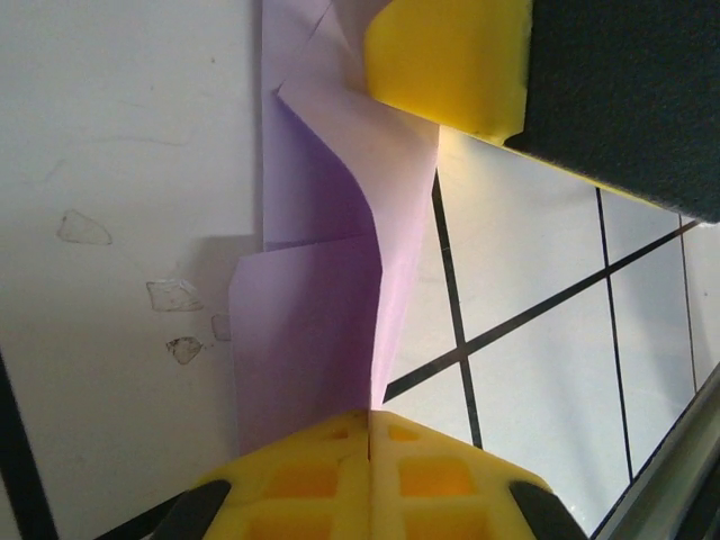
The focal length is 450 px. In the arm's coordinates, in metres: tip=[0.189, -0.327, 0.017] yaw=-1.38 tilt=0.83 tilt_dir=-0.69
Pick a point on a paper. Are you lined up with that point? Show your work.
Paper: pixel (318, 303)
Going straight down, the gripper lands at: (339, 425)
Offset right in the picture ≈ -0.007 m
Offset up in the picture ≈ 0.028 m
Picture right, in the arm's axes = (cos(yaw), sin(yaw)) = (cos(-1.38), sin(-1.38)) = (0.190, -0.982)
Picture up, in the arm's axes = (-sin(yaw), cos(yaw)) = (0.982, 0.190)
Move = offset right · picture right + offset up · picture up = -0.007 · (0.190, -0.982) + 0.028 · (0.982, 0.190) = (0.026, 0.012) m
Target = tip + move = (0.189, -0.327) + (0.026, 0.012) = (0.215, -0.315) m
Length of the move = √(0.026² + 0.012²) = 0.029 m
Lined up (within 0.02 m)? 0.029 ≥ 0.02, so no
